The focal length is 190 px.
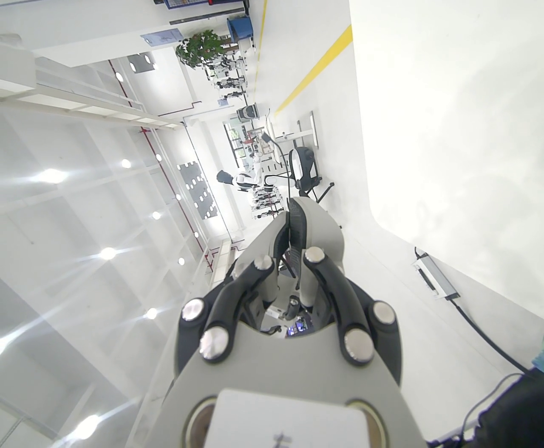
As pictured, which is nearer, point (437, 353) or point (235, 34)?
point (437, 353)

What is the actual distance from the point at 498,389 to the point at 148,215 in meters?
6.499

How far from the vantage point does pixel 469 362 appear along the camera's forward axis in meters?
1.162

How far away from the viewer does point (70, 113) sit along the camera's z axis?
4024 millimetres

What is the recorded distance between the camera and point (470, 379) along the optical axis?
1191mm

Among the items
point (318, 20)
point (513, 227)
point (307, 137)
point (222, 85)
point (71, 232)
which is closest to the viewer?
point (513, 227)

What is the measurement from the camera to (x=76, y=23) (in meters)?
3.493

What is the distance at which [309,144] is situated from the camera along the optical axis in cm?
293.8

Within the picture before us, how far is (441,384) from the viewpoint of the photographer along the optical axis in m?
1.473

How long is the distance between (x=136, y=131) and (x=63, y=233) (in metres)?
3.919

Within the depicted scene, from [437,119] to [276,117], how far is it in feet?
16.005

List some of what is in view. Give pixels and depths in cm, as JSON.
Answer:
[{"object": "power strip", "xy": [434, 273], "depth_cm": 117.6}]

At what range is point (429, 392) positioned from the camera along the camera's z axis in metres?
1.657

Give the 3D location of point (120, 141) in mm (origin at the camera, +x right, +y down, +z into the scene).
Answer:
(-4488, -1819, 5077)

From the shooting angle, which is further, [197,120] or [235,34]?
[197,120]

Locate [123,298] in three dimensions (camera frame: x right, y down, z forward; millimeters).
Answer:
(-3376, 1812, 3880)

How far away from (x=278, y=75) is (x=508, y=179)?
4.033 m

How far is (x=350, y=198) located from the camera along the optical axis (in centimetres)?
212.3
